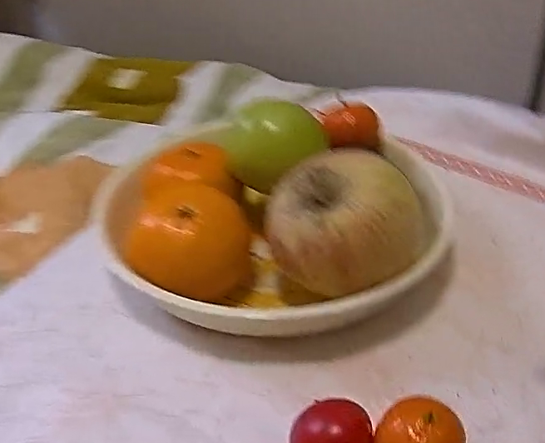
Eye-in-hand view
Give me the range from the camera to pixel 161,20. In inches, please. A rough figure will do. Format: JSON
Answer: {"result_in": 51}
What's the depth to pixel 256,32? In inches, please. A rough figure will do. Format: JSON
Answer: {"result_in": 47}
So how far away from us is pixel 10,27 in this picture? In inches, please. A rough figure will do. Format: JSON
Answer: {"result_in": 55}
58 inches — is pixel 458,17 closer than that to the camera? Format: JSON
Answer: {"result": true}
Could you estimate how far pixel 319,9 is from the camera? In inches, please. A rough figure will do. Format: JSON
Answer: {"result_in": 43}
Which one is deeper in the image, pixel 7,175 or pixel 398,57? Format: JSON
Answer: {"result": "pixel 398,57"}
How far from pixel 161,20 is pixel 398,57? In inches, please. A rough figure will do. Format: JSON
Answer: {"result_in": 21}
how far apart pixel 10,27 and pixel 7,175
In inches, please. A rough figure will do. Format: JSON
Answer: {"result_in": 32}
